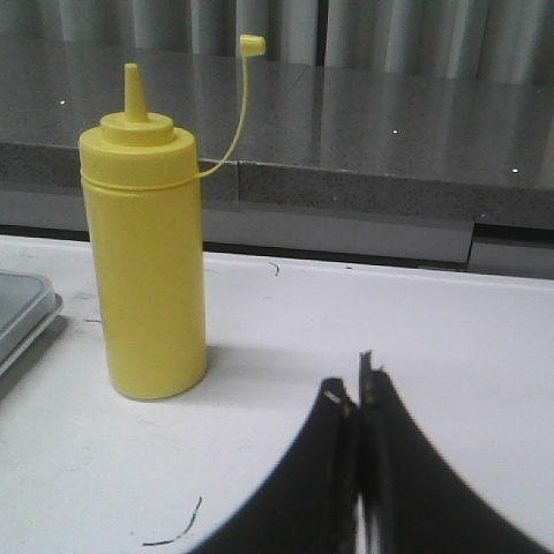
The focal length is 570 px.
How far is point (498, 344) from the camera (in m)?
0.46
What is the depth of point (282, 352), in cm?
42.5
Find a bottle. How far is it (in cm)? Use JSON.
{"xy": [140, 179], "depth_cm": 29.7}
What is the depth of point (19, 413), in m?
0.35
